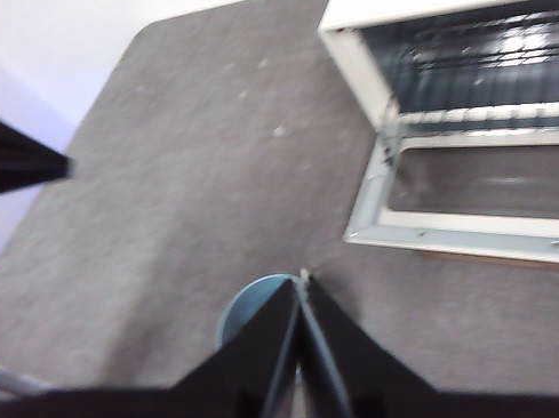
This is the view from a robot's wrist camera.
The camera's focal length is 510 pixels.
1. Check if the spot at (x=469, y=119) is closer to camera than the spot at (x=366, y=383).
no
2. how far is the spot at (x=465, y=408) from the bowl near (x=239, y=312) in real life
0.517 m
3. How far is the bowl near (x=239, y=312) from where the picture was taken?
0.561 m
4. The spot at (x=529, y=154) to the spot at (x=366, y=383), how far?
0.528 m
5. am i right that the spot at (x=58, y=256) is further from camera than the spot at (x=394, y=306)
yes
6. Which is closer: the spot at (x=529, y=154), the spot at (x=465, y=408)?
the spot at (x=465, y=408)
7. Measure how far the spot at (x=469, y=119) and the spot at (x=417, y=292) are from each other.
0.196 m
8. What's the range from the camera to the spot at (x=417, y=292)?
0.522 m
